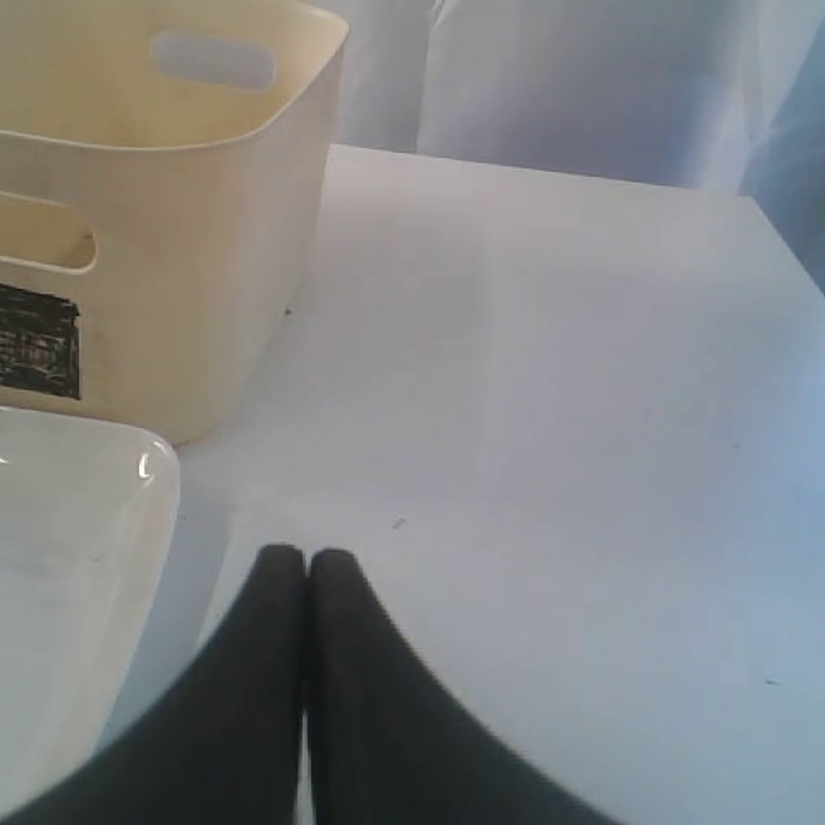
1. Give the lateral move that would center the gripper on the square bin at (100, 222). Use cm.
left 7.0
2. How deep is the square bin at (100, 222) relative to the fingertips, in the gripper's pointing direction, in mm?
200
